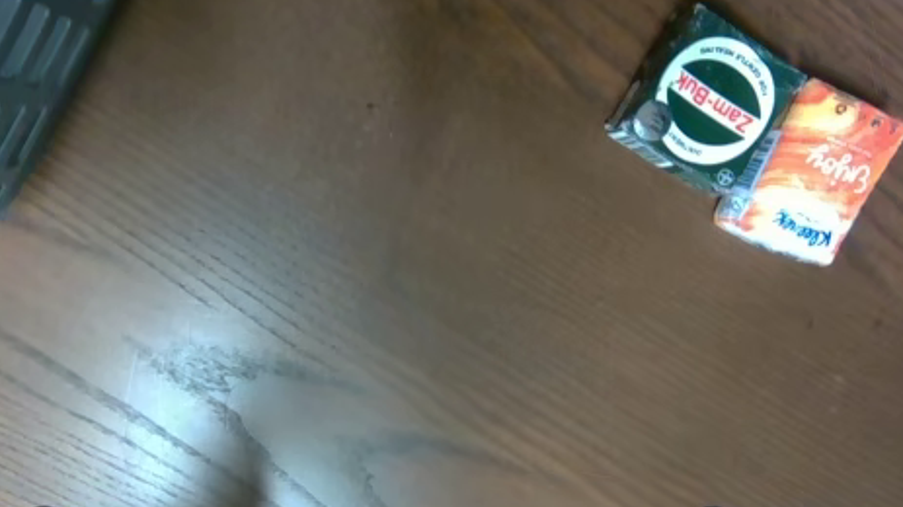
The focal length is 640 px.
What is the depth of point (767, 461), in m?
0.356
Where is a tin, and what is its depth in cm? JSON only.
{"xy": [712, 114], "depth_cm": 28.8}
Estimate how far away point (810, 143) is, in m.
0.288
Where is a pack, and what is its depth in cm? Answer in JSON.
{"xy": [814, 166], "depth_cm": 28.9}
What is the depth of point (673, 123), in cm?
28.9
